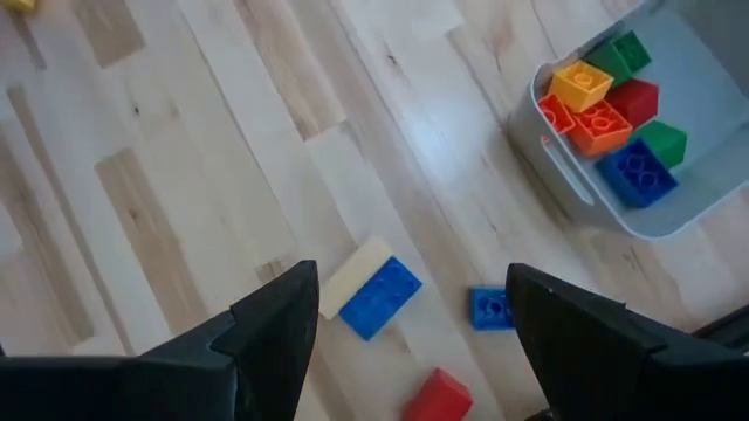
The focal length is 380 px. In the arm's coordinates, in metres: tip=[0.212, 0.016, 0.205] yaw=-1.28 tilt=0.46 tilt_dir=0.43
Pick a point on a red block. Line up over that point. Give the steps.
Red block: at (435, 395)
Spot straight below the gripper: (410, 259)
Error right in the image: about 0.018 m
Error up in the image: about -0.103 m
Image right, in the arm's axes = (cos(yaw), sin(yaw)) = (cos(-1.28), sin(-1.28)) = (0.287, -0.958)
Image up, in the arm's axes = (-sin(yaw), cos(yaw)) = (0.958, 0.287)
Move = error right * image right + error up * image up = 0.018 * (0.287, -0.958) + (-0.103) * (0.958, 0.287) = (-0.094, -0.047) m
Target = tip + move = (0.212, 0.016) + (-0.094, -0.047) = (0.118, -0.031) m
Length of the move = sqrt((-0.094)^2 + (-0.047)^2) = 0.105 m
Lined up before moving (within 0.02 m)? 0.105 >= 0.02, so no
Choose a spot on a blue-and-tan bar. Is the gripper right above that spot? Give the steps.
Blue-and-tan bar: at (373, 290)
Spot straight below the gripper: (410, 259)
Error right in the image: about -0.030 m
Error up in the image: about -0.024 m
Image right, in the arm's axes = (cos(yaw), sin(yaw)) = (cos(-1.28), sin(-1.28)) = (0.287, -0.958)
Image up, in the arm's axes = (-sin(yaw), cos(yaw)) = (0.958, 0.287)
Move = error right * image right + error up * image up = -0.030 * (0.287, -0.958) + (-0.024) * (0.958, 0.287) = (-0.032, 0.022) m
Target = tip + move = (0.212, 0.016) + (-0.032, 0.022) = (0.180, 0.038) m
Length of the move = sqrt((-0.032)^2 + 0.022^2) = 0.039 m
Lined up (within 0.02 m)? 0.039 >= 0.02, so no
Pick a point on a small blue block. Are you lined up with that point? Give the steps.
Small blue block: at (492, 306)
Spot straight below the gripper: (410, 259)
Error right in the image: about 0.064 m
Error up in the image: about -0.037 m
Image right, in the arm's axes = (cos(yaw), sin(yaw)) = (cos(-1.28), sin(-1.28)) = (0.287, -0.958)
Image up, in the arm's axes = (-sin(yaw), cos(yaw)) = (0.958, 0.287)
Move = error right * image right + error up * image up = 0.064 * (0.287, -0.958) + (-0.037) * (0.958, 0.287) = (-0.017, -0.072) m
Target = tip + move = (0.212, 0.016) + (-0.017, -0.072) = (0.195, -0.056) m
Length of the move = sqrt((-0.017)^2 + (-0.072)^2) = 0.074 m
Lined up (within 0.02 m)? 0.074 >= 0.02, so no
